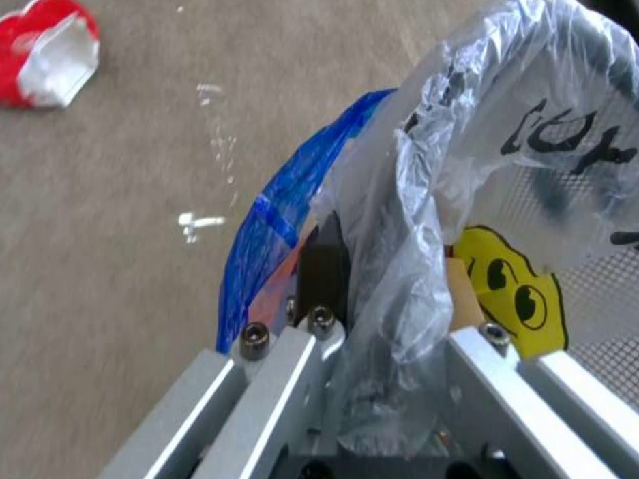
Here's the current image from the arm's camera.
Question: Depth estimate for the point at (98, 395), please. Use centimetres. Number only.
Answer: 34.2

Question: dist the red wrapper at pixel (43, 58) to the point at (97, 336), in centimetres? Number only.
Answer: 25.1

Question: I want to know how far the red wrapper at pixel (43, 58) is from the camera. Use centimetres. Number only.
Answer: 38.2

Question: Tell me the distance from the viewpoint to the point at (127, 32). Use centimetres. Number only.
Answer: 47.4

